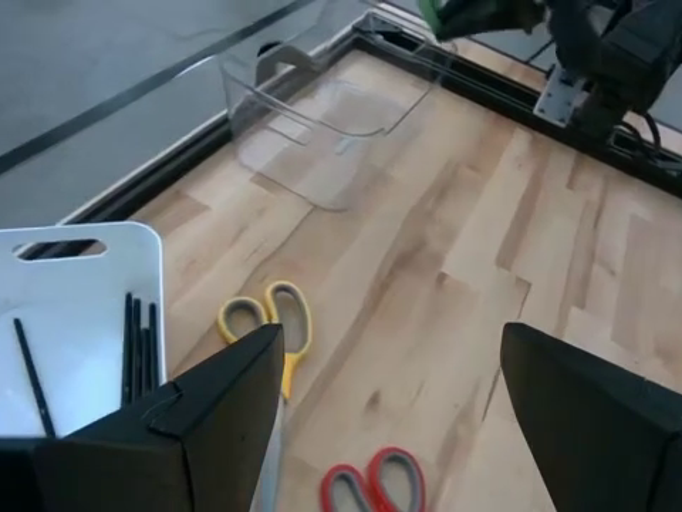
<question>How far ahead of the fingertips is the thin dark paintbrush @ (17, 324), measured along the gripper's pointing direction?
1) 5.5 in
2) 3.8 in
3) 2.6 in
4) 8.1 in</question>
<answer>4)</answer>
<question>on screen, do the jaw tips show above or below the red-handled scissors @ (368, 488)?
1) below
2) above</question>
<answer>2)</answer>
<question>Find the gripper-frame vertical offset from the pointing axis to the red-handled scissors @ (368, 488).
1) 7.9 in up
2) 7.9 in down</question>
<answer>2)</answer>
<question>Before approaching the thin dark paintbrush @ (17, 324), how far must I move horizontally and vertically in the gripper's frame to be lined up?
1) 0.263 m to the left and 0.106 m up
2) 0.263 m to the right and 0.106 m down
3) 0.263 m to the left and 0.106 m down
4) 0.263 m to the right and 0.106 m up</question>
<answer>3)</answer>
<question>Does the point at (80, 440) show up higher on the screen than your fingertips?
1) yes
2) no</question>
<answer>2)</answer>
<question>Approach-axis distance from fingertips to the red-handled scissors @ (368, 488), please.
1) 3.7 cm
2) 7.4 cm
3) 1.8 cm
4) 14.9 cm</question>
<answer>4)</answer>
